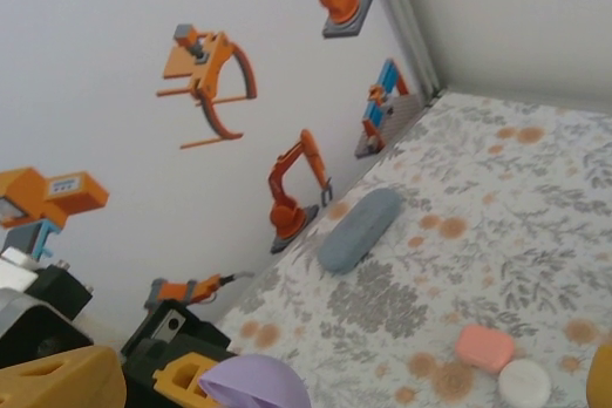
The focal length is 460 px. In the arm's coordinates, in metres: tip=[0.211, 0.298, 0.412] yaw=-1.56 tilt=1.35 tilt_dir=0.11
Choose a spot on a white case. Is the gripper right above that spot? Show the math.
White case: at (524, 385)
Spot straight below the gripper: below the image
Error right in the image ≈ 0.007 m
Error up in the image ≈ 0.177 m
Image right, in the arm's axes = (cos(yaw), sin(yaw)) = (cos(-1.56), sin(-1.56)) = (0.011, -1.000)
Image up, in the arm's axes = (-sin(yaw), cos(yaw)) = (1.000, 0.011)
Move = error right · image right + error up · image up = 0.007 · (0.011, -1.000) + 0.177 · (1.000, 0.011) = (0.177, -0.005) m
Target = tip + move = (0.211, 0.298) + (0.177, -0.005) = (0.388, 0.293) m
Length of the move = √(0.177² + (-0.005)²) = 0.177 m
Lined up (within 0.02 m)? 0.177 ≥ 0.02, so no
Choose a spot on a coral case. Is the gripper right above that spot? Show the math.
Coral case: at (484, 347)
Spot straight below the gripper: below the image
Error right in the image ≈ -0.022 m
Error up in the image ≈ 0.225 m
Image right, in the arm's axes = (cos(yaw), sin(yaw)) = (cos(-1.56), sin(-1.56)) = (0.011, -1.000)
Image up, in the arm's axes = (-sin(yaw), cos(yaw)) = (1.000, 0.011)
Move = error right · image right + error up · image up = -0.022 · (0.011, -1.000) + 0.225 · (1.000, 0.011) = (0.225, 0.024) m
Target = tip + move = (0.211, 0.298) + (0.225, 0.024) = (0.436, 0.322) m
Length of the move = √(0.225² + 0.024²) = 0.226 m
Lined up (within 0.02 m)? 0.226 ≥ 0.02, so no
